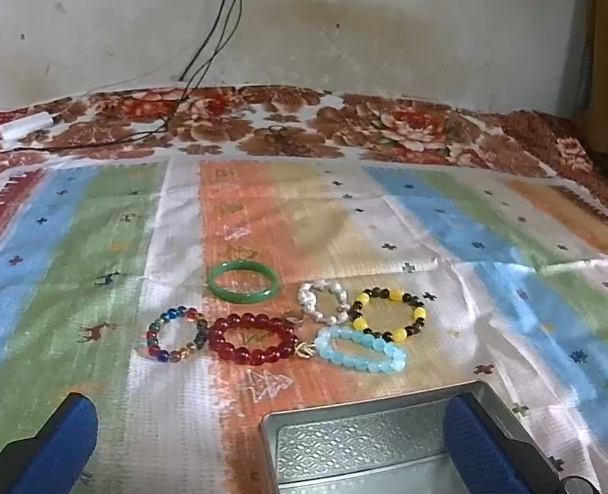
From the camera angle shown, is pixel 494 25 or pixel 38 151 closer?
pixel 38 151

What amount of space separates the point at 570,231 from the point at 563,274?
9.16 inches

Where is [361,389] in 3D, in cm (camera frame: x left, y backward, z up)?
(-4.7, -32.4, -11.1)

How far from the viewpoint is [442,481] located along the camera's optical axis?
243mm

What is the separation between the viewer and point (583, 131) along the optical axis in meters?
1.128

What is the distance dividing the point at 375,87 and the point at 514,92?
0.512 metres

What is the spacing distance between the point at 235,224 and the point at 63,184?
0.338m

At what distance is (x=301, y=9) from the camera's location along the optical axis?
104.2cm

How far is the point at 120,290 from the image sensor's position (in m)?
0.404

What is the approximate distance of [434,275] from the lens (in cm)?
48.9

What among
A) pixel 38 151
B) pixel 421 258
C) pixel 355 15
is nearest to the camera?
pixel 421 258

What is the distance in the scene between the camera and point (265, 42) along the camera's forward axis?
3.512 ft

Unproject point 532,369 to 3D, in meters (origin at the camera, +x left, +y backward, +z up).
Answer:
(-0.216, -0.348, -0.109)

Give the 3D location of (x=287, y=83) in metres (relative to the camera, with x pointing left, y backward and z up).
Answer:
(0.041, -1.139, 0.457)

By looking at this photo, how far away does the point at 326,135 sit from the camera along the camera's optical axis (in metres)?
0.996

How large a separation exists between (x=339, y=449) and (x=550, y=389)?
0.219 metres

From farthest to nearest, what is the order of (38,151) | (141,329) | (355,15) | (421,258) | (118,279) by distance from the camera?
(355,15) → (38,151) → (421,258) → (118,279) → (141,329)

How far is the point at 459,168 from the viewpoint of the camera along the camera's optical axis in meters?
0.960

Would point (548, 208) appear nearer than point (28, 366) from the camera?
No

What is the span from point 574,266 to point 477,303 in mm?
252

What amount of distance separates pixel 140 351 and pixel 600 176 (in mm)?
1275

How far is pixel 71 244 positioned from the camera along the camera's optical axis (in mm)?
474

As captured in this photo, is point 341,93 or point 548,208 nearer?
point 548,208
